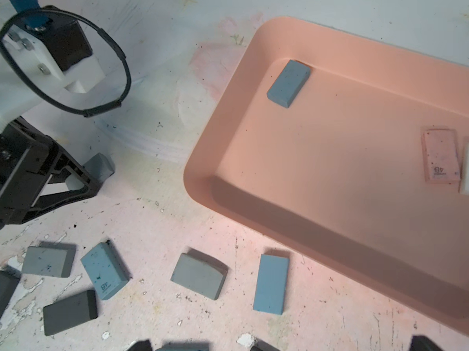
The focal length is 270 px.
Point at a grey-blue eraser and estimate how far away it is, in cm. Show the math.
Location: (289, 84)
Endpoints: (276, 103), (302, 63)
Apparent size = √((302 − 276)² + (103 − 63)²) = 48 px
Real size ≈ 5.0 cm
Depth = focal length × real size ÷ apparent size = 270 × 5.0 ÷ 48 = 28.1 cm
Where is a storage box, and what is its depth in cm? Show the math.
Location: (343, 199)
Endpoints: (344, 275), (449, 62)
Apparent size = √((449 − 344)² + (275 − 62)²) = 237 px
Real size ≈ 19.5 cm
Depth = focal length × real size ÷ apparent size = 270 × 19.5 ÷ 237 = 22.2 cm
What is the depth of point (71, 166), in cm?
24.1
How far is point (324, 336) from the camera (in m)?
0.220
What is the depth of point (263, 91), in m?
0.289
